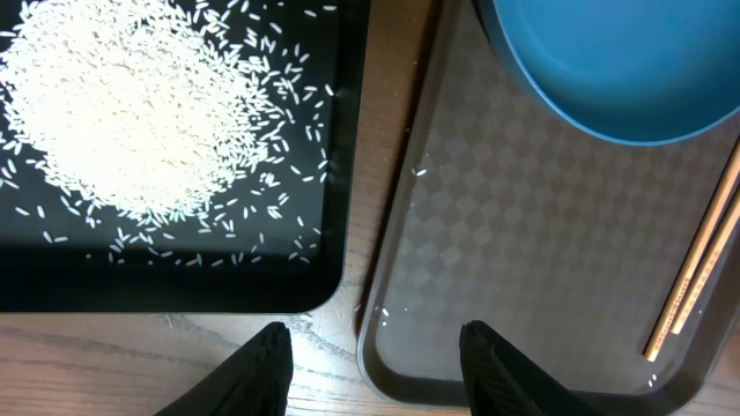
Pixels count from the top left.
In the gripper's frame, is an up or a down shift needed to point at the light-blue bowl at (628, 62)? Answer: Up.
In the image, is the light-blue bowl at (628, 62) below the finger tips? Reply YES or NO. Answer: NO.
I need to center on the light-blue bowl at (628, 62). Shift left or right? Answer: Right.
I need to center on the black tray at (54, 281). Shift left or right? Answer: Left.
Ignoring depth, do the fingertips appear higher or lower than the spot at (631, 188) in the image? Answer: Lower.
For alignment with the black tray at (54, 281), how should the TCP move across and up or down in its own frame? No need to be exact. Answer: Left by 7 in, down by 2 in.
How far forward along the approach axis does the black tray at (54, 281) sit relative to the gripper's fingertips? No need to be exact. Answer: Approximately 4 in.
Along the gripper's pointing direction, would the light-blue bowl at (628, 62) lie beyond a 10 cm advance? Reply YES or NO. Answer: YES.
